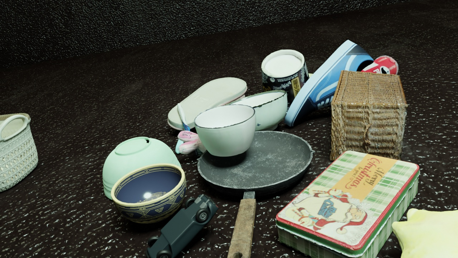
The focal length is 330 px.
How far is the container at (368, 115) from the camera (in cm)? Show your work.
Edge pixels: (368, 72), (368, 153)
Real size across the view ≈ 15.1 cm
Apparent size = 153 - 72 = 81 px
Depth = focal length × real size / apparent size = 330 × 15.1 / 81 = 61.5 cm
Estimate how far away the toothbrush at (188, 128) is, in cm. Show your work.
Edge pixels: (176, 105), (199, 155)
Real size across the view ≈ 12.6 cm
Apparent size = √((199 - 176)² + (155 - 105)²) = 55 px
Depth = focal length × real size / apparent size = 330 × 12.6 / 55 = 75.6 cm
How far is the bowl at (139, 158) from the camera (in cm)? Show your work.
Edge pixels: (103, 191), (176, 156)
Real size across the view ≈ 15.1 cm
Apparent size = √((176 - 103)² + (191 - 156)²) = 81 px
Depth = focal length × real size / apparent size = 330 × 15.1 / 81 = 61.5 cm
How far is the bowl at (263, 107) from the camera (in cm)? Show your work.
Edge pixels: (229, 104), (287, 104)
Real size across the view ≈ 12.9 cm
Apparent size = 287 - 229 = 58 px
Depth = focal length × real size / apparent size = 330 × 12.9 / 58 = 73.4 cm
